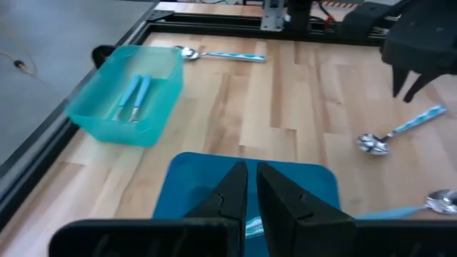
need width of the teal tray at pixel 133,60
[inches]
5.7in, roughly.

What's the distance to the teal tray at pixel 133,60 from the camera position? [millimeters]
Roughly 444mm from the viewpoint.

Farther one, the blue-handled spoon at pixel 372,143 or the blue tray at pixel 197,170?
Farther: the blue-handled spoon

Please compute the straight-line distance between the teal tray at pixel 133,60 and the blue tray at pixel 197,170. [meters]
Approximately 0.281m.

